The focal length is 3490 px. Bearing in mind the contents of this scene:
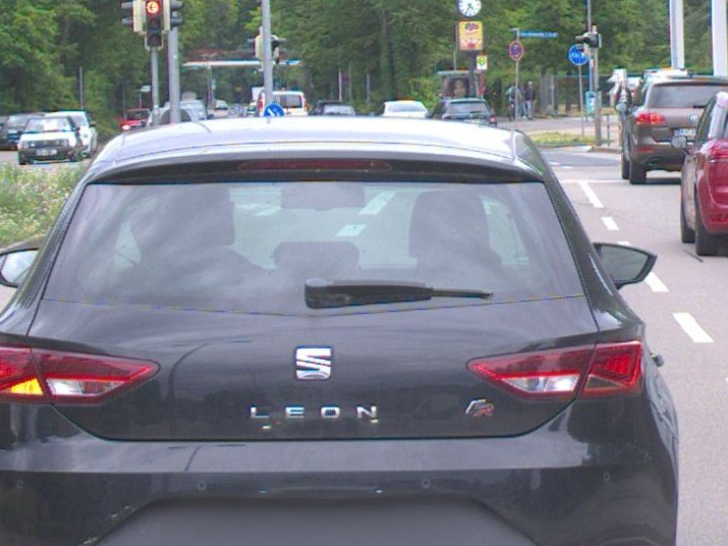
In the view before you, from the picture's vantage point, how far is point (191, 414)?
741 cm

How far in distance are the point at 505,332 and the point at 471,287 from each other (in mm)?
151

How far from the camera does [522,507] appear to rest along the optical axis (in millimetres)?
7500

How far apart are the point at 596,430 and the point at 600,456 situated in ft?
0.18

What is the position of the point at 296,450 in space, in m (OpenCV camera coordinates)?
(-0.14, 0.37, 7.32)

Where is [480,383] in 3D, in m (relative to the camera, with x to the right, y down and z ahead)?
(0.25, 0.23, 7.37)

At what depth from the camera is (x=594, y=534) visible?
739 cm

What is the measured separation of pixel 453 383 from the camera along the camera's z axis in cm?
739

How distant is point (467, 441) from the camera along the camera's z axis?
24.3ft

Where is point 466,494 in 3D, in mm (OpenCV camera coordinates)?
(218, 466, 7424)

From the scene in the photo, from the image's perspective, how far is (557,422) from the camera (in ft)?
24.6

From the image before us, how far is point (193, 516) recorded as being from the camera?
7.29 m

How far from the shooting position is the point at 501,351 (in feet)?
25.0

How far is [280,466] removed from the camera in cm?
738
